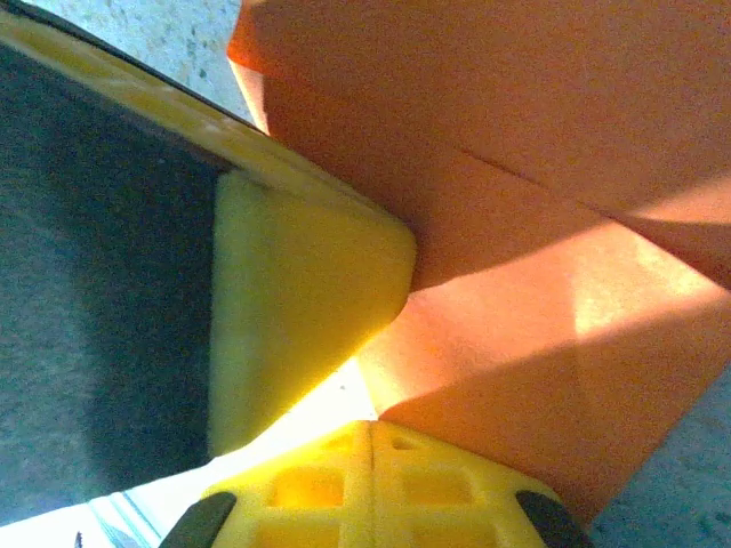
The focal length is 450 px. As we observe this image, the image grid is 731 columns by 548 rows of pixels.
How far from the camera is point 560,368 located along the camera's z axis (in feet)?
0.216

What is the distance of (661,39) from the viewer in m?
0.051

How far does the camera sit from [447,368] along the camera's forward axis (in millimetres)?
78

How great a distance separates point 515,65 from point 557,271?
0.094 feet

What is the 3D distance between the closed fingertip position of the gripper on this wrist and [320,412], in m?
0.016

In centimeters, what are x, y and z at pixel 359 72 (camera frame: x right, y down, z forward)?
(-0.1, -3.4, 7.4)

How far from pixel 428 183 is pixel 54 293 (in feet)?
0.171

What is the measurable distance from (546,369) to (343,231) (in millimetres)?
38

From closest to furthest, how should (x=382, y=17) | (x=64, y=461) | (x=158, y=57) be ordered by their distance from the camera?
(x=64, y=461)
(x=382, y=17)
(x=158, y=57)

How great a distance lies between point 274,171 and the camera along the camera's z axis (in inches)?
2.04

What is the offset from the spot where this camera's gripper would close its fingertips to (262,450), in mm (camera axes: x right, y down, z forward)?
(-30, 12, 29)

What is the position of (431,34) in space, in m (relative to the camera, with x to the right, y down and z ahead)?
(0.009, -0.036, 0.066)

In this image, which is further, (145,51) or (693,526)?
(145,51)

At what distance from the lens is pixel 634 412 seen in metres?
0.061

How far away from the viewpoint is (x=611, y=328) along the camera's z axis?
6.0 cm

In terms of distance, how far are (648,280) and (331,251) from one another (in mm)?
40

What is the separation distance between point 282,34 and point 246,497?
3.06 inches

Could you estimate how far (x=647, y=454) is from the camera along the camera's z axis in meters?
0.062

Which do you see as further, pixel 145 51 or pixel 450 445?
pixel 145 51

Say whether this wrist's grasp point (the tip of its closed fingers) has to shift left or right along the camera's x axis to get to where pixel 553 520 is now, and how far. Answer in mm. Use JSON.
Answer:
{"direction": "right", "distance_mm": 22}

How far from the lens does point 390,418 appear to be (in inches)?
3.51

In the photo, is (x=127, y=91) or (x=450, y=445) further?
(x=450, y=445)

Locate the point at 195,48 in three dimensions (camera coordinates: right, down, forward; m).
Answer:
(-0.037, -0.050, 0.096)

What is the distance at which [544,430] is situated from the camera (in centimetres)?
7.0

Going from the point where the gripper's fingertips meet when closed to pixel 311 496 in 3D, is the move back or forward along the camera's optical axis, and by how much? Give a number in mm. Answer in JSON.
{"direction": "back", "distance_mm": 20}

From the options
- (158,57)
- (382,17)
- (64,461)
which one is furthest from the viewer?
(158,57)

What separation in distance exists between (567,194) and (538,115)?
1.1cm
